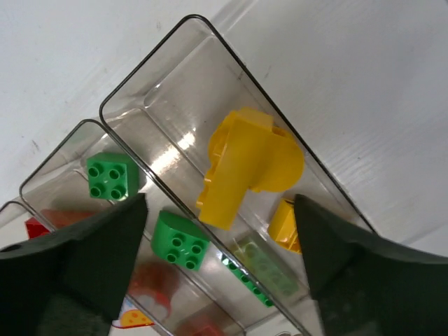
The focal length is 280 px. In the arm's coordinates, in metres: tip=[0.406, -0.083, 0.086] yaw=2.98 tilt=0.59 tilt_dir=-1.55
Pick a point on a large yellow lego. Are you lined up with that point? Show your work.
Large yellow lego: pixel (254, 155)
Where the gripper would land: (219, 200)
Offset right in the picture ≈ 0.018 m
Offset up in the picture ≈ 0.025 m
Picture right, in the arm's axes = (cos(yaw), sin(yaw)) = (cos(2.98), sin(2.98)) = (-0.987, 0.161)
Picture up, in the arm's axes = (-sin(yaw), cos(yaw)) = (-0.161, -0.987)
Move = offset right × picture right + offset up × picture up = 0.018 × (-0.987, 0.161) + 0.025 × (-0.161, -0.987) = (-0.022, -0.022) m
Goal = tip + move = (0.406, -0.083) + (-0.022, -0.022) = (0.384, -0.105) m
Length of the move = √((-0.022)² + (-0.022)²) = 0.031 m
Lined up (within 0.02 m)? 0.031 ≥ 0.02, so no
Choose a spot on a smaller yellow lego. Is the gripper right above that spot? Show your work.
Smaller yellow lego: pixel (282, 230)
Where the gripper would land: (219, 200)
Offset right in the picture ≈ 0.039 m
Offset up in the picture ≈ -0.045 m
Picture right, in the arm's axes = (cos(yaw), sin(yaw)) = (cos(2.98), sin(2.98)) = (-0.987, 0.161)
Picture up, in the arm's axes = (-sin(yaw), cos(yaw)) = (-0.161, -0.987)
Move = offset right × picture right + offset up × picture up = 0.039 × (-0.987, 0.161) + (-0.045) × (-0.161, -0.987) = (-0.031, 0.051) m
Goal = tip + move = (0.406, -0.083) + (-0.031, 0.051) = (0.375, -0.032) m
Length of the move = √((-0.031)² + 0.051²) = 0.060 m
Lined up (within 0.02 m)? 0.060 ≥ 0.02, so no
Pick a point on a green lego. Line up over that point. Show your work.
Green lego: pixel (113, 171)
Where the gripper would land: (219, 200)
Offset right in the picture ≈ -0.088 m
Offset up in the picture ≈ -0.001 m
Picture right, in the arm's axes = (cos(yaw), sin(yaw)) = (cos(2.98), sin(2.98)) = (-0.987, 0.161)
Picture up, in the arm's axes = (-sin(yaw), cos(yaw)) = (-0.161, -0.987)
Move = offset right × picture right + offset up × picture up = -0.088 × (-0.987, 0.161) + (-0.001) × (-0.161, -0.987) = (0.087, -0.013) m
Goal = tip + move = (0.406, -0.083) + (0.087, -0.013) = (0.493, -0.096) m
Length of the move = √(0.087² + (-0.013)²) = 0.088 m
Lined up before the move (within 0.02 m)? 0.088 ≥ 0.02, so no
